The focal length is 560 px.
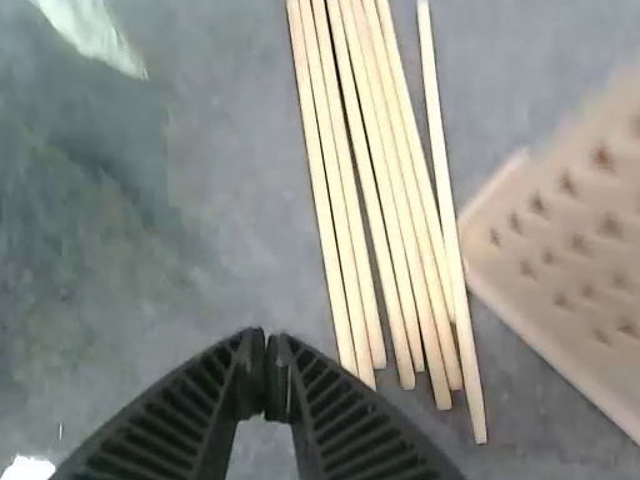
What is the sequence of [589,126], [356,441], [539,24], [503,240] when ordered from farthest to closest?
[539,24] → [503,240] → [589,126] → [356,441]

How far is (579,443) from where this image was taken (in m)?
0.220

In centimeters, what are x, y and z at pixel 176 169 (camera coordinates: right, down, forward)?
(-5.9, -2.9, 23.1)

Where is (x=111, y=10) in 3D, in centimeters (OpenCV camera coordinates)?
(-9.1, -10.1, 24.8)

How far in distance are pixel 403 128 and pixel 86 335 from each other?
154 mm

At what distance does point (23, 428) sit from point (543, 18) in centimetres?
28.8

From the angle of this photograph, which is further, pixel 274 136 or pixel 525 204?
pixel 274 136

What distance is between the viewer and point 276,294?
0.221 meters

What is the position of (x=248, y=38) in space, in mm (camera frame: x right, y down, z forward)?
(-32, -90, 254)

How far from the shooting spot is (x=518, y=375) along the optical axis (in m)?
0.225

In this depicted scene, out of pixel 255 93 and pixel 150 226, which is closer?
pixel 150 226

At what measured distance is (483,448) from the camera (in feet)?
0.704

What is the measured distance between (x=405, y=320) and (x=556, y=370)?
64mm

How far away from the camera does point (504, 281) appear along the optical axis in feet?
0.705

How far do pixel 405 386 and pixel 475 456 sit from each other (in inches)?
1.44

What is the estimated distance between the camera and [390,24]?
26.1 cm

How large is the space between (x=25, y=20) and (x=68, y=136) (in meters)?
0.059

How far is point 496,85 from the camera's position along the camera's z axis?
26.5 cm

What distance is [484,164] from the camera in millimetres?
251

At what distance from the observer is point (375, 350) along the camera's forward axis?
0.218m

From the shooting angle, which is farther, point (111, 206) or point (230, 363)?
point (111, 206)

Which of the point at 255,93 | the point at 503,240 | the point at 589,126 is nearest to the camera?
the point at 589,126

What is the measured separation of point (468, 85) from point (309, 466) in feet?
0.700
